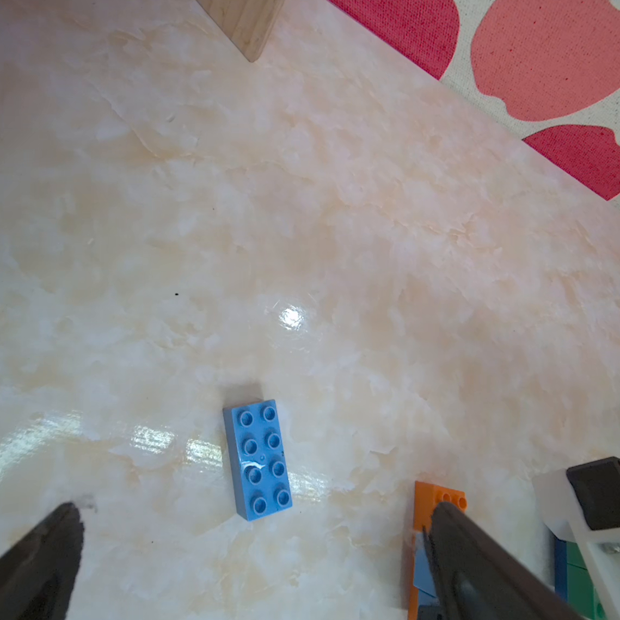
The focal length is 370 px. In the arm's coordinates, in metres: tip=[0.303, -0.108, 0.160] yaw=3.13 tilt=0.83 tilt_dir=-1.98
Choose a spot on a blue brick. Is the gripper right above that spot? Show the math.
Blue brick: pixel (258, 458)
Going straight down, the gripper lands at: (167, 463)
Offset right in the image ≈ 0.054 m
Offset up in the image ≈ 0.003 m
Image right, in the arm's axes = (cos(yaw), sin(yaw)) = (cos(3.13), sin(3.13)) = (-1.000, 0.012)
Image up, in the arm's axes = (-sin(yaw), cos(yaw)) = (-0.012, -1.000)
Move = offset right × image right + offset up × image up = 0.054 × (-1.000, 0.012) + 0.003 × (-0.012, -1.000) = (-0.054, -0.002) m
Goal = tip + move = (0.303, -0.108) + (-0.054, -0.002) = (0.249, -0.110) m
Length of the move = √((-0.054)² + (-0.002)²) = 0.054 m
Lined up (within 0.02 m)? 0.054 ≥ 0.02, so no
